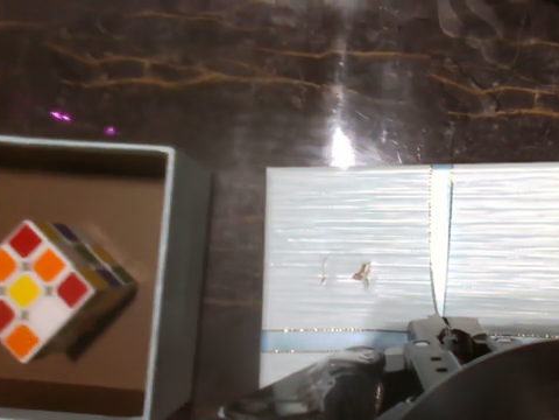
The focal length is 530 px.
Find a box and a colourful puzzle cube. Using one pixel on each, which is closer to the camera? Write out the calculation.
Box: pixel (127, 191), depth: about 34.5 cm
Colourful puzzle cube: pixel (51, 284), depth: about 28.5 cm
Depths: 28.5 < 34.5
Closer: colourful puzzle cube
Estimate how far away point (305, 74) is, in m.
0.35
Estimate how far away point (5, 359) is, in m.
0.34
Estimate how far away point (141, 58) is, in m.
0.35
